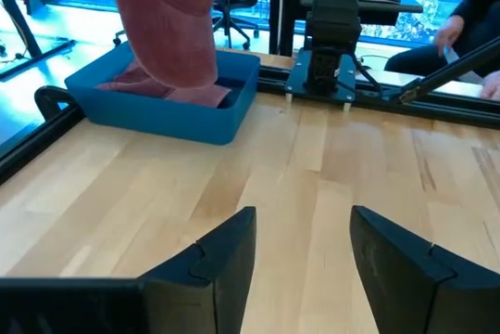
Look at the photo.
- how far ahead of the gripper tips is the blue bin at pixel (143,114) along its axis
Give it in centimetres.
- 33.4 centimetres
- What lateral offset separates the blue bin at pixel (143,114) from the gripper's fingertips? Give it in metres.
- left: 0.204 metres
